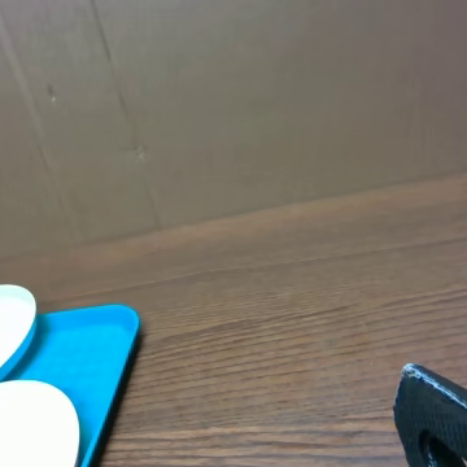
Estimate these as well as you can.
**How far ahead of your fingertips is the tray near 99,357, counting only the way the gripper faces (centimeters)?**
25.1 centimeters.

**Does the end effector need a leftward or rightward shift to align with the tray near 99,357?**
Left.

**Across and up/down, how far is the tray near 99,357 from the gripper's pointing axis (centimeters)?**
Left: 9.3 centimeters and down: 21.1 centimeters.

